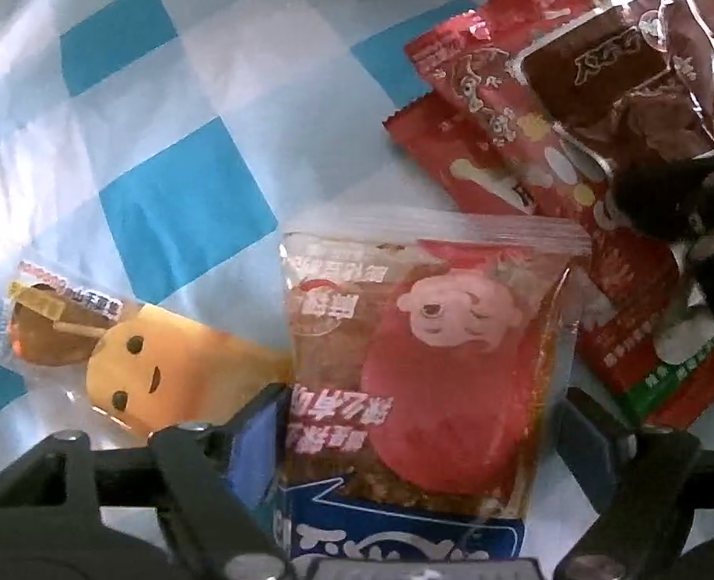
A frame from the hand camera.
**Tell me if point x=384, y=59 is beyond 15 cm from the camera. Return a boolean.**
true

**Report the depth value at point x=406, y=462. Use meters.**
0.128 m

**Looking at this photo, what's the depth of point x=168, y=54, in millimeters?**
221 mm

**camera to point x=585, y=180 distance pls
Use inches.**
5.9 in

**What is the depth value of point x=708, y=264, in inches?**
3.1 in

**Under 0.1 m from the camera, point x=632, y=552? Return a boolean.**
true

